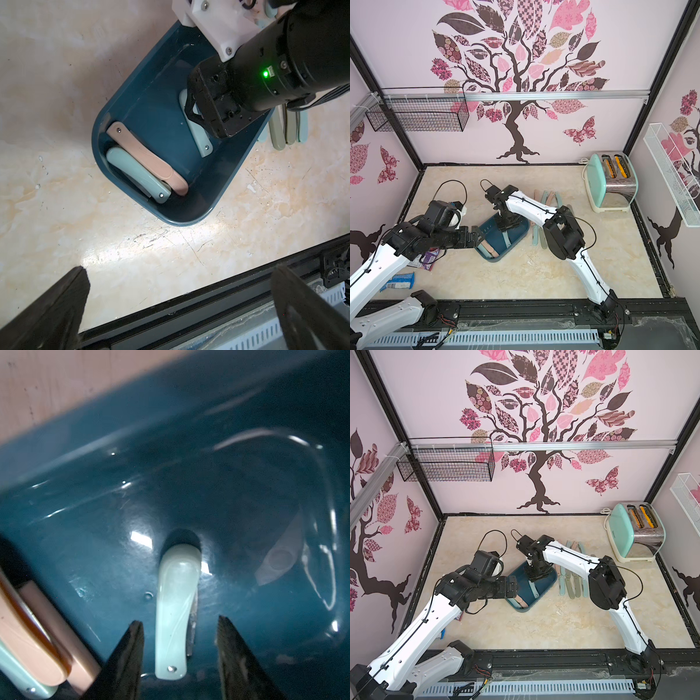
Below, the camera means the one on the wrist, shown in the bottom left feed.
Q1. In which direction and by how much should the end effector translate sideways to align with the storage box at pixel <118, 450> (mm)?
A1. 30 millimetres left.

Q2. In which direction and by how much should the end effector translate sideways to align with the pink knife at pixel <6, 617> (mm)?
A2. 96 millimetres left.

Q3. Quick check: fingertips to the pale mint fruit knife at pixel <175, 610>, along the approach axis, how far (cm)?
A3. 1.4 centimetres.

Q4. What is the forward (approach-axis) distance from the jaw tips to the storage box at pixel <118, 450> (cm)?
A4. 3.3 centimetres.

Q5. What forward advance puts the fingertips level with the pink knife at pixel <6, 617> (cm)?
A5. 1.0 centimetres.

